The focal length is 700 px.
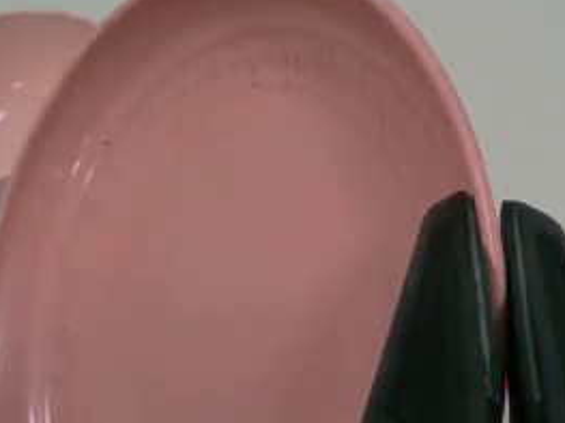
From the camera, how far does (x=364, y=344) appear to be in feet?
0.514

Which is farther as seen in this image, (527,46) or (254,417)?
(527,46)

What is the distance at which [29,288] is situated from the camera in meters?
0.229

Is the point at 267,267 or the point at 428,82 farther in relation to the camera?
the point at 267,267

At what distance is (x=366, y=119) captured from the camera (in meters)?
0.165

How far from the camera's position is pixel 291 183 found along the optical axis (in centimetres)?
18.2

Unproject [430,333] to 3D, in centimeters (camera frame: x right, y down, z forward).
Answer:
(2.0, 1.7, 9.4)

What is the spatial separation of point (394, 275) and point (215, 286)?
0.059 m

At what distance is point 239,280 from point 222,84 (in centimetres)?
5.3

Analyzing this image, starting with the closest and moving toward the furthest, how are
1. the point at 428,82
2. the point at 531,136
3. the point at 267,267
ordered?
the point at 428,82 → the point at 267,267 → the point at 531,136

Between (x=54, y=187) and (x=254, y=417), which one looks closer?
(x=254, y=417)

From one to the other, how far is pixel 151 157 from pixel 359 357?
93 millimetres

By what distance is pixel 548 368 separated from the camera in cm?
8.7

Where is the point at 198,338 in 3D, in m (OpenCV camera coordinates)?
(-0.021, 0.034, 0.196)

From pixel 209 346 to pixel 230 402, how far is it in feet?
0.055

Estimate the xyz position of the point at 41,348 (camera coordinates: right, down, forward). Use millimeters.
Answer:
(-69, 41, 224)

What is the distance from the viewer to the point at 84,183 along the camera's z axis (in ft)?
0.745

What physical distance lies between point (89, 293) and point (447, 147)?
127 millimetres

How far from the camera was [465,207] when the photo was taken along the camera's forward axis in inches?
4.78

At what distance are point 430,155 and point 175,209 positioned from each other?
0.283ft

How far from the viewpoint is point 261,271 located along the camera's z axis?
186 mm

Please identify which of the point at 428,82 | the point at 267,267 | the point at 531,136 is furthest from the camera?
the point at 531,136

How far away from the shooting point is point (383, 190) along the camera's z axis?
159 millimetres
